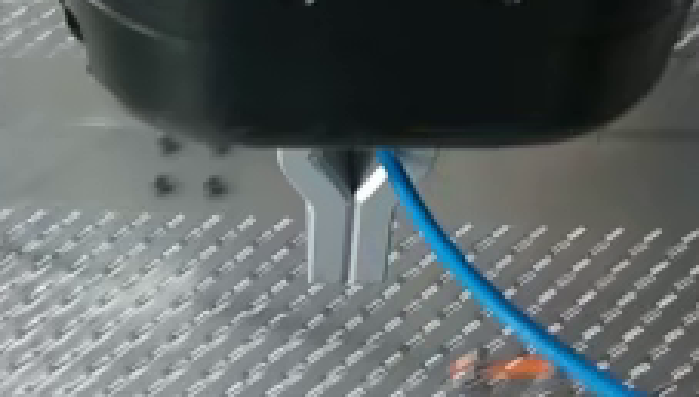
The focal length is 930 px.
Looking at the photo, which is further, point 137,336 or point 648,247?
point 648,247

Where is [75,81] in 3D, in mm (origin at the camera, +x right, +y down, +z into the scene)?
(-172, -74, 578)

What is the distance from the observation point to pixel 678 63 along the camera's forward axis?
23.37 inches

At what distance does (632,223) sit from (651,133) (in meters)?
0.065

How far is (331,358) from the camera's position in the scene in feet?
1.567

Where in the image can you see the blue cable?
[568,358]

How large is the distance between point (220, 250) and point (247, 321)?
46 mm

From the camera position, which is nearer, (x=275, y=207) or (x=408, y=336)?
(x=408, y=336)

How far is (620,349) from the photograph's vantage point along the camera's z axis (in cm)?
48.4

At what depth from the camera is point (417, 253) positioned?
51.3cm

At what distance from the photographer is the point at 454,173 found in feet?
1.784

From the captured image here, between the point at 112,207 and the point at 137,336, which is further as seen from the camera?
the point at 112,207

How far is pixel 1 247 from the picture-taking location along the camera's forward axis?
51.0 cm

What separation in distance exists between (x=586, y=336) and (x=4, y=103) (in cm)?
36.7

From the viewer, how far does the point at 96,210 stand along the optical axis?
1.722 ft

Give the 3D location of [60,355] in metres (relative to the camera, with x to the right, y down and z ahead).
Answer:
(-0.150, 0.081, 0.475)

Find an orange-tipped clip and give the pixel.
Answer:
(503, 370)

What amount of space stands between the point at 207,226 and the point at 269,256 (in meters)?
0.041

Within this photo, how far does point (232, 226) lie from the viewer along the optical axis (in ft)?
1.708
